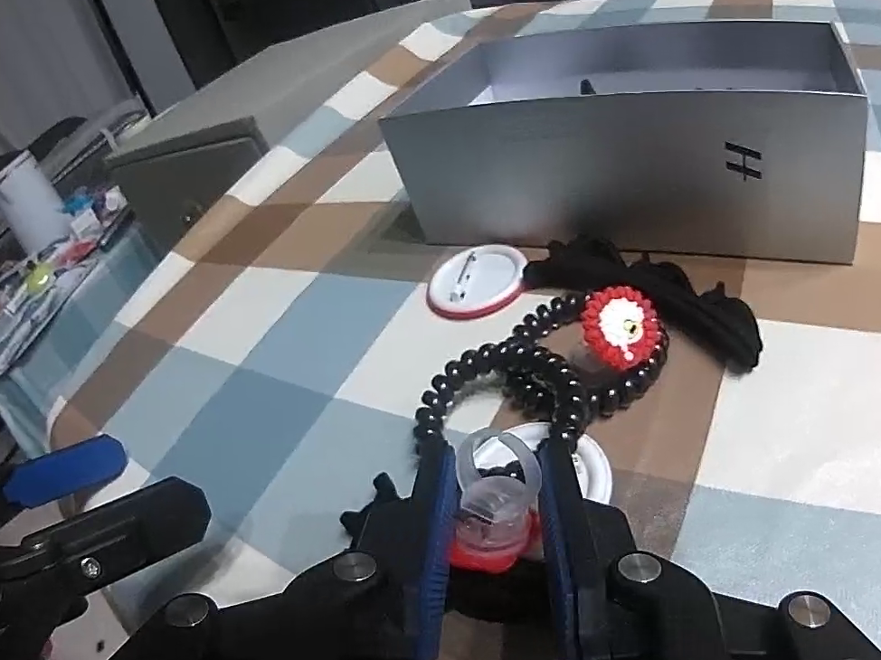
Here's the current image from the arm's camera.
Is the open silver box at column 628, row 195 closer to the image's right edge than to its left edge? Yes
Suppose the image were accidentally flipped left-to-right. On which side of centre would the red beaded charm then be, left or right? Left
To keep a napkin apart from the open silver box at column 628, row 195, which side of the photo, left or right, should it be placed on? Left
In standard image pixel coordinates, would the check x(the red beaded charm) < x(the red-rimmed pin badge) pass? No
Which wording, closer to or farther from, turns 'the red beaded charm is ___ the lens than the red-rimmed pin badge' into a correct statement? Closer to
Would the red-rimmed pin badge need a longer hook than the red beaded charm to pull it in to the camera? Yes
